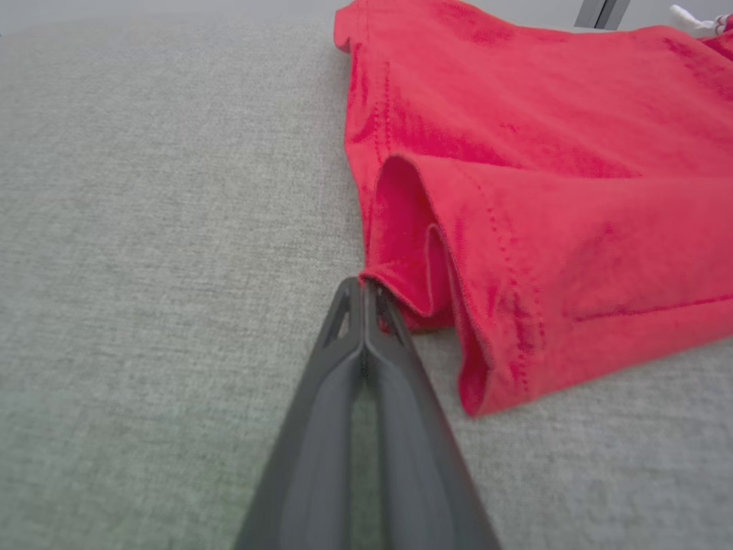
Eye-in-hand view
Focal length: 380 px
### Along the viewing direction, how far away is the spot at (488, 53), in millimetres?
206 mm

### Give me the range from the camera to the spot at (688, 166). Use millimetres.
143 mm

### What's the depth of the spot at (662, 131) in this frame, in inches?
6.2 in

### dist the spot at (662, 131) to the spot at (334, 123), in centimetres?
14.6 cm

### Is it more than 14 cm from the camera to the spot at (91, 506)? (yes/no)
no

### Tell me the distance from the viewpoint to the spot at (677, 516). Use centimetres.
7.8 cm

